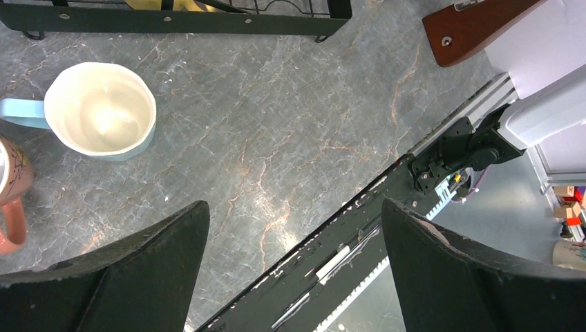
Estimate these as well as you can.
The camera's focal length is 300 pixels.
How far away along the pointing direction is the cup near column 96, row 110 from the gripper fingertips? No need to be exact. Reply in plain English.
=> The forward offset of the cup near column 96, row 110 from the gripper's fingertips along the gripper's axis is 180 mm.
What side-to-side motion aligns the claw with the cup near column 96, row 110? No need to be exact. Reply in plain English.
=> Measured left/right from the fingertips, the cup near column 96, row 110 sits 222 mm to the left.
